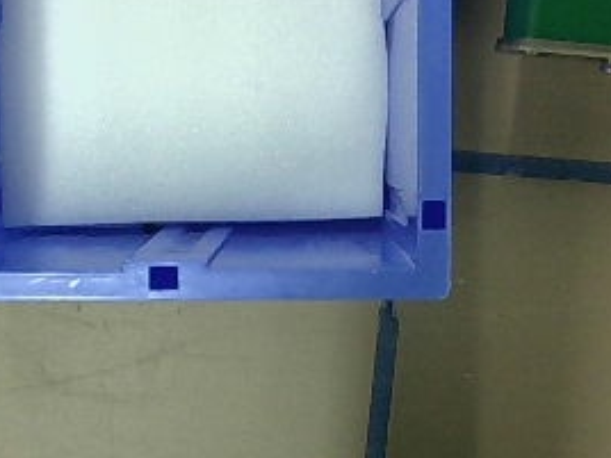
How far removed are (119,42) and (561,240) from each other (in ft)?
0.749

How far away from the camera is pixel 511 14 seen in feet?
1.451

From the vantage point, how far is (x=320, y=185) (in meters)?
0.477

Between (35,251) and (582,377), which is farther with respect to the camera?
(582,377)

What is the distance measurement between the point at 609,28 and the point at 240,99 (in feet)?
0.518

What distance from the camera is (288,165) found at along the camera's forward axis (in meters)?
0.476

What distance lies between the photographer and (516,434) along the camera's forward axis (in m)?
0.522

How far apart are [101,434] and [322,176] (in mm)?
174

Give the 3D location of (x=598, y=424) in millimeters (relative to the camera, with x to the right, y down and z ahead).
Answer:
(144, 97, 521)

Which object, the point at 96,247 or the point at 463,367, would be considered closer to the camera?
the point at 96,247

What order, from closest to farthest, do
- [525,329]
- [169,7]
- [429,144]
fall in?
[429,144]
[169,7]
[525,329]

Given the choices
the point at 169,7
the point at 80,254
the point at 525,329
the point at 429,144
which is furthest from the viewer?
the point at 525,329

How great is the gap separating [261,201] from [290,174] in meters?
0.018

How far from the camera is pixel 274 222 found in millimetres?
485

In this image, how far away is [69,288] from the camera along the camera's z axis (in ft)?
1.220

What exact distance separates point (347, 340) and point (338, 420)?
1.60 inches

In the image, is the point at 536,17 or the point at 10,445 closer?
the point at 536,17

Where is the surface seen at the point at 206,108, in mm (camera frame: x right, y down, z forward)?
(-44, -54, 473)

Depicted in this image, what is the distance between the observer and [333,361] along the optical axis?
51.9 centimetres

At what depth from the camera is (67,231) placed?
1.585 feet

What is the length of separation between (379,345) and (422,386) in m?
0.030

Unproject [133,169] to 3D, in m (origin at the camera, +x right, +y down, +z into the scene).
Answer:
(-0.078, -0.027, 0.475)

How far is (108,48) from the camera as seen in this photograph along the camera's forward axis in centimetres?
47.0
